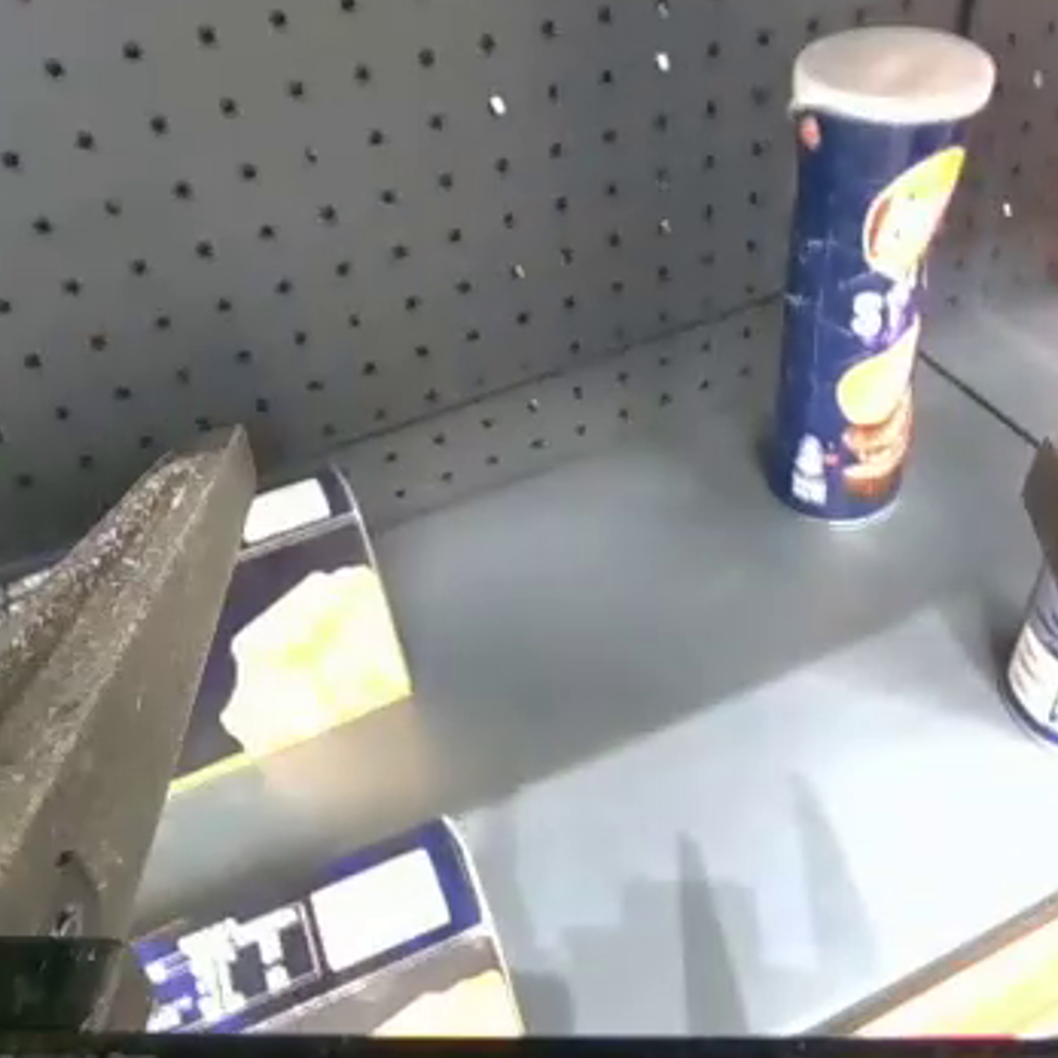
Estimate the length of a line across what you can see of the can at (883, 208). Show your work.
True span ≈ 20.9 cm
Edge pixels: (859, 519), (897, 29)
Span in the image = √((897 - 859)² + (519 - 29)²) = 491 px
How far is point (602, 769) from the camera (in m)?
0.388
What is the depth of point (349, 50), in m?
0.349
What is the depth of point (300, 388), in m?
0.426
